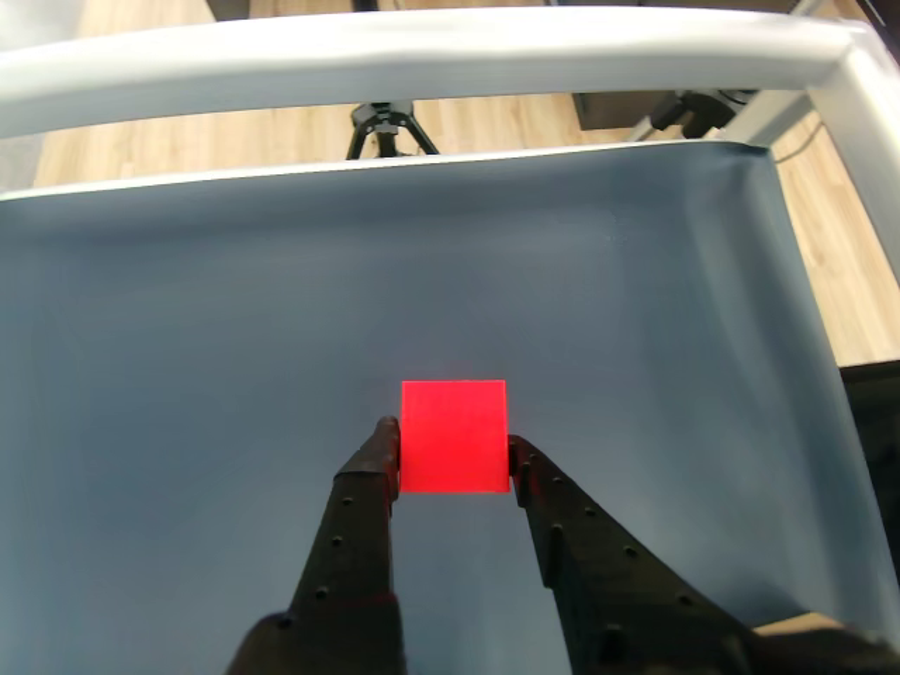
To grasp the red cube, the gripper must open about 4 centimeters.
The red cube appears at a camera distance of 12 centimeters.
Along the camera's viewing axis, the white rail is 18 centimeters out.
